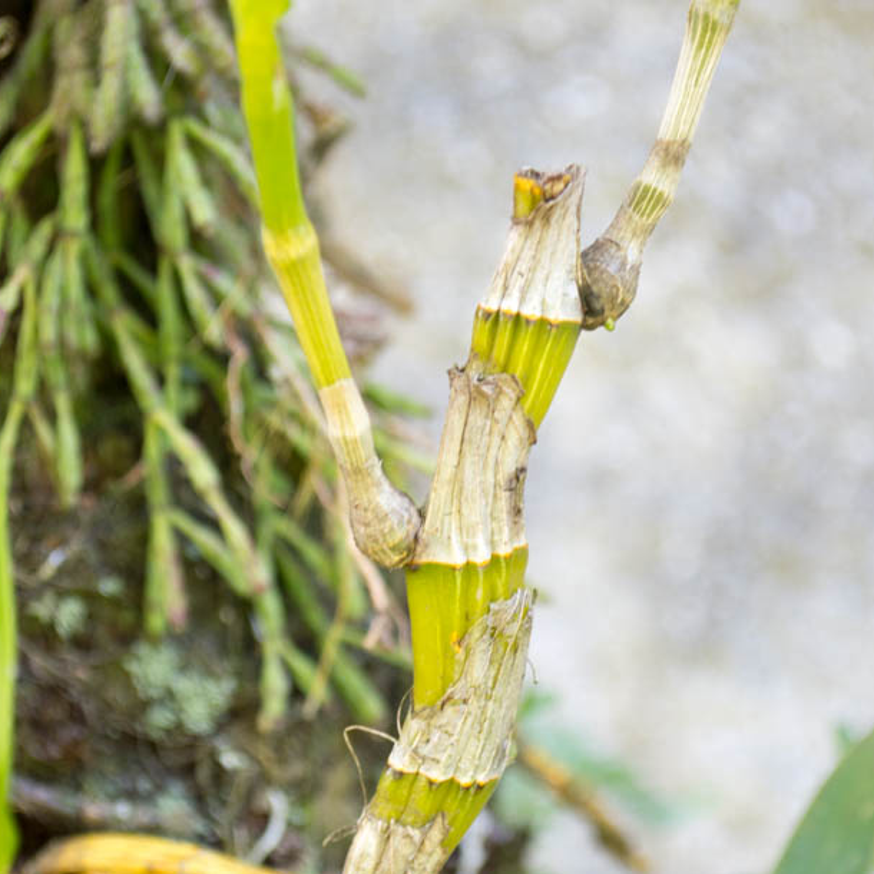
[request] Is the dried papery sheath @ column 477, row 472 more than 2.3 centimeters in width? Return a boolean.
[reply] False
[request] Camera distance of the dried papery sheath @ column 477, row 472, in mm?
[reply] Roughly 207 millimeters.
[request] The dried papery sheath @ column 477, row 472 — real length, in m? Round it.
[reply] Roughly 0.03 meters.
